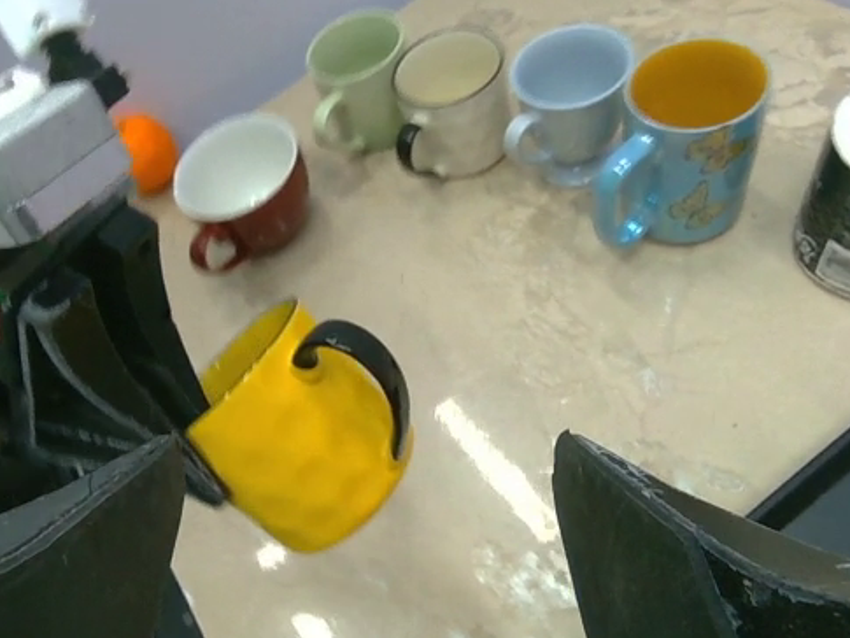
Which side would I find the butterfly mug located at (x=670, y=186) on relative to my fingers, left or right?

right

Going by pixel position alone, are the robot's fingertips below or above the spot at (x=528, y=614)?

above

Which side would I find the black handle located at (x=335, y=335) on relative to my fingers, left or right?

left

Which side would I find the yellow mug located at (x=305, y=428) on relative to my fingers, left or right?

left

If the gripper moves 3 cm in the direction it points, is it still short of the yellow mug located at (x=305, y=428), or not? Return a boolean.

true

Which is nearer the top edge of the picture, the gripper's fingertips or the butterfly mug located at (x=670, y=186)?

the butterfly mug located at (x=670, y=186)

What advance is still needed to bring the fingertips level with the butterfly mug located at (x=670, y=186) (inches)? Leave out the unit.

11.6

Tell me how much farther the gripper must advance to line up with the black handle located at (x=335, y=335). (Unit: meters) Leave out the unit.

0.091

